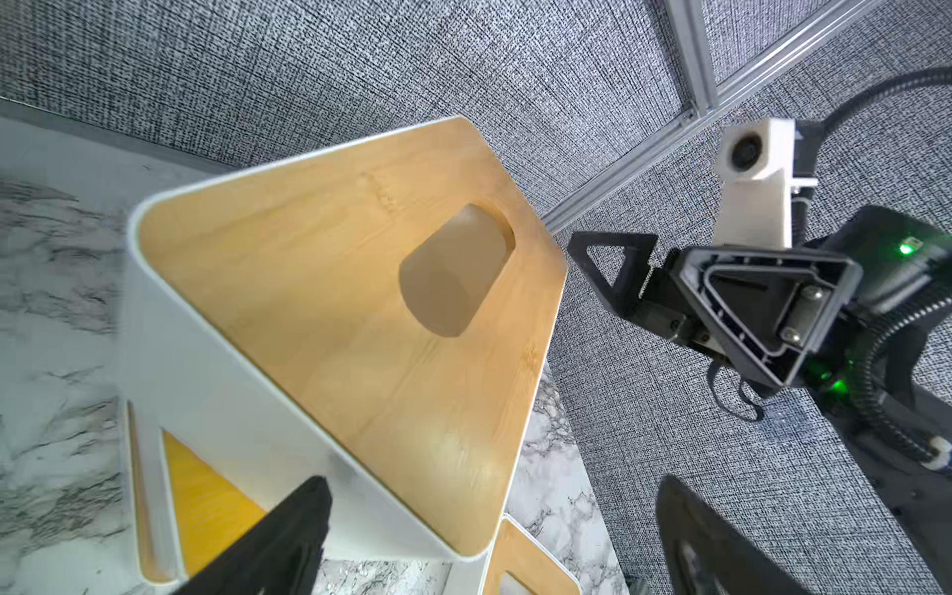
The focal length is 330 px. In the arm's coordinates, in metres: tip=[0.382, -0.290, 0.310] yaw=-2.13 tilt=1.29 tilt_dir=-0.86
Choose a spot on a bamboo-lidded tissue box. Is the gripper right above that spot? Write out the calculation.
Bamboo-lidded tissue box: pixel (345, 281)
Spot straight below the gripper: (456, 498)
Gap right in the image ≈ -0.052 m
Gap up in the image ≈ 0.049 m
Image right, in the arm's axes = (cos(yaw), sin(yaw)) = (cos(-2.13), sin(-2.13)) = (-0.531, -0.848)
Image up, in the arm's axes = (-sin(yaw), cos(yaw)) = (0.848, -0.531)
Move = gap right × image right + gap up × image up = -0.052 × (-0.531, -0.848) + 0.049 × (0.848, -0.531) = (0.069, 0.018) m
Goal = tip + move = (0.382, -0.290) + (0.069, 0.018) = (0.451, -0.272) m
Length of the move = √(0.069² + 0.018²) = 0.071 m
Lined up (within 0.02 m)? 0.071 ≥ 0.02, so no
